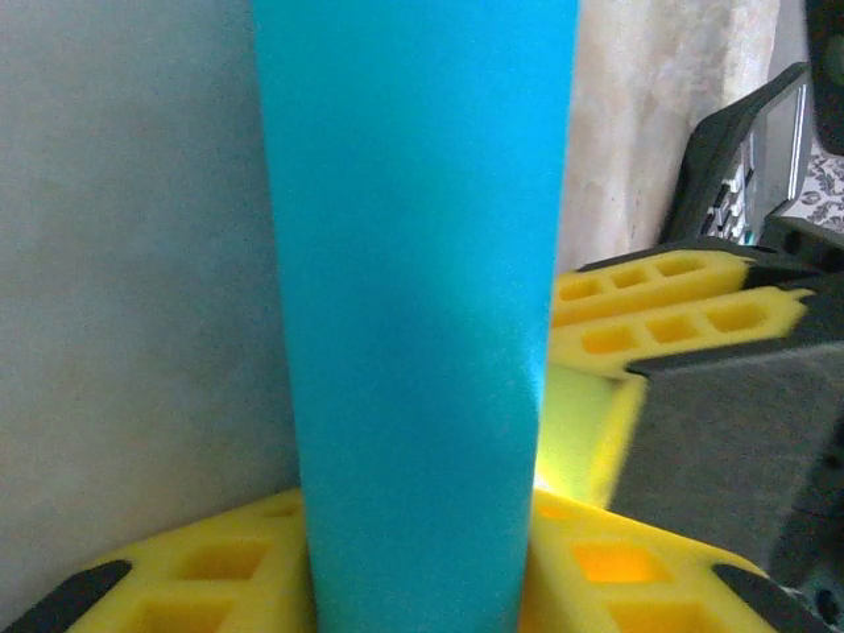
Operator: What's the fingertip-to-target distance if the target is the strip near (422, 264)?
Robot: Estimated at 5.9 centimetres.
